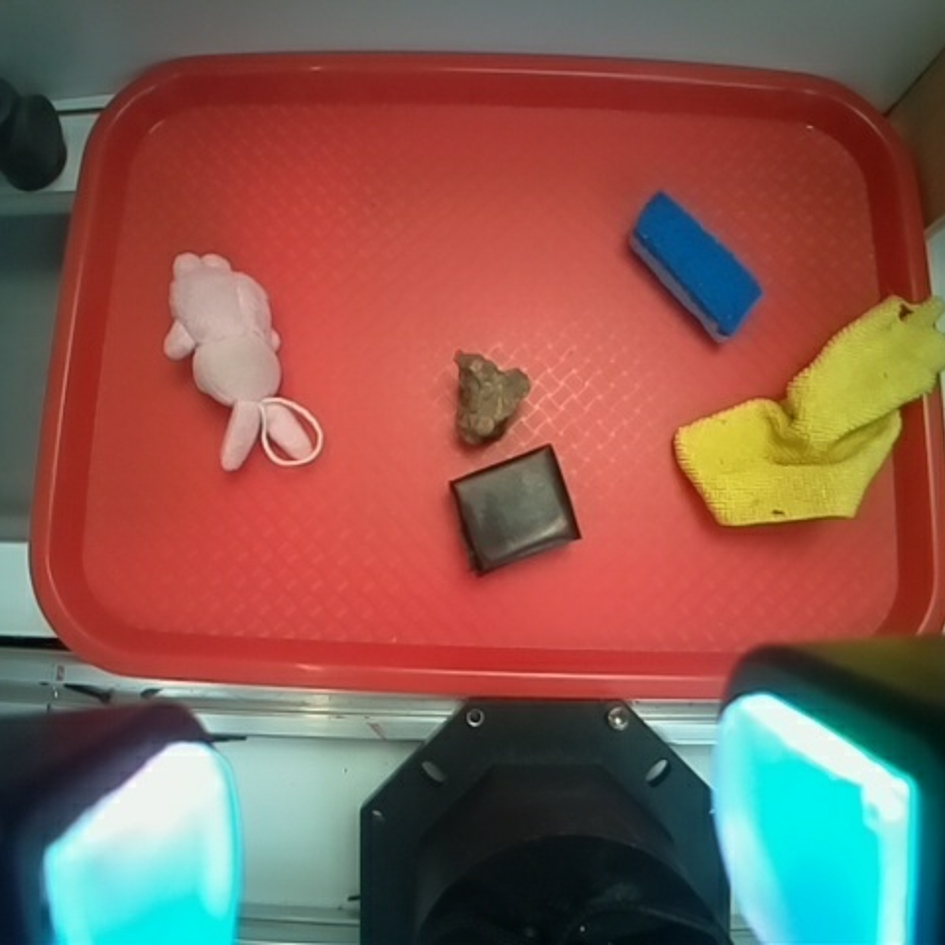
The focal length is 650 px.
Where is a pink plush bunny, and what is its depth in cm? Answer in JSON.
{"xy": [229, 353], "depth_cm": 27.0}
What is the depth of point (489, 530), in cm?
27.1
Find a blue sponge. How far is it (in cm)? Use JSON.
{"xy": [697, 262], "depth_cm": 29.1}
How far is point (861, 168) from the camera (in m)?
0.317
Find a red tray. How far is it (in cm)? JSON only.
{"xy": [477, 658], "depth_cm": 27.9}
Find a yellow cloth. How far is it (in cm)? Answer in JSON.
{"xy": [819, 420], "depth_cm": 26.9}
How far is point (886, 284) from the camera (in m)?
0.307
